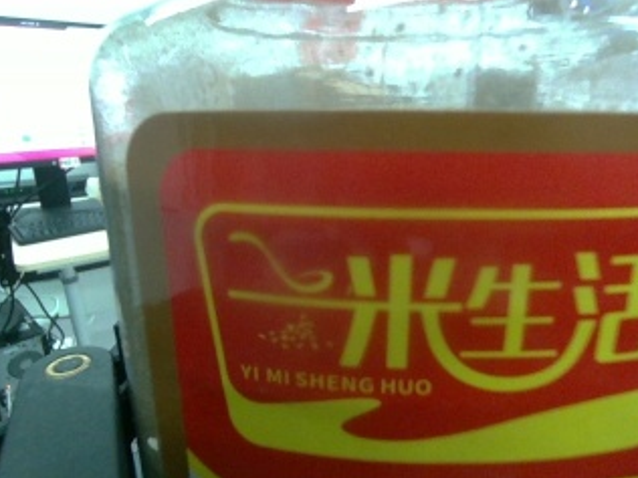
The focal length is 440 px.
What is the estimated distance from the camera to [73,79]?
116.2 cm

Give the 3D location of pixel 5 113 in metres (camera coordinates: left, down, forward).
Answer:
(0.767, -0.307, 1.106)

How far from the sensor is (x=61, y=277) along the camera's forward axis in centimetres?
132.5

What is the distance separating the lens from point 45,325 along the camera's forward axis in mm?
1348

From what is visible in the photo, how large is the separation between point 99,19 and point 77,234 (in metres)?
0.583

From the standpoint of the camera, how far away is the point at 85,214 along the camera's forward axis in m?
1.220

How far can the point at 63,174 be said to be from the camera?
1.276 m

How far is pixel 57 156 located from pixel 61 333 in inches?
22.41

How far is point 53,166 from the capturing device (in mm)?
1255

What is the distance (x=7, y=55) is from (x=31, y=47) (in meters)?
0.056

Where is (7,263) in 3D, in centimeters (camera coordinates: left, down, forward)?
(144.3, 11.2, 209.5)

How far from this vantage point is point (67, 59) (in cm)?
115.2

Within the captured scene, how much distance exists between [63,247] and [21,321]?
0.445 meters

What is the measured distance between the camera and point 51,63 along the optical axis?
3.722 ft

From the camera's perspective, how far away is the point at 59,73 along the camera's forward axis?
114.4cm

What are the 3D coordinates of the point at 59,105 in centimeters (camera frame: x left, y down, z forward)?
(66.6, -34.3, 115.7)
